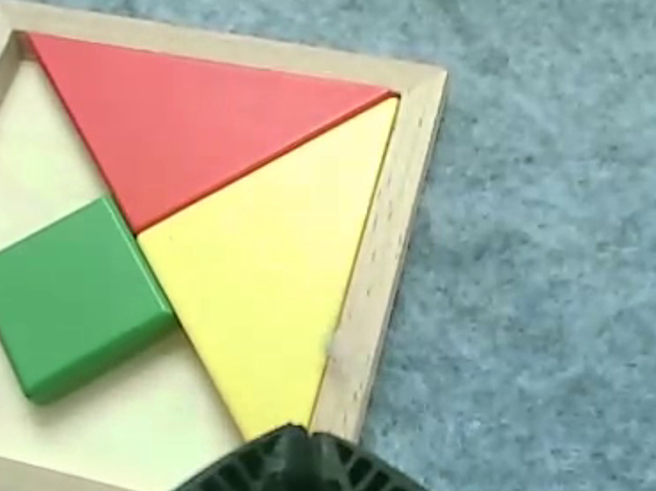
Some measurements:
- camera to the square wooden tray seen at column 405, row 218 distance pls
(Unit: centimeters) Format: JSON
- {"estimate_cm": 17.4}
- Measured side to side, is the green square seen at column 70, row 296 larger than 8 cm? Format: JSON
- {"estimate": false}
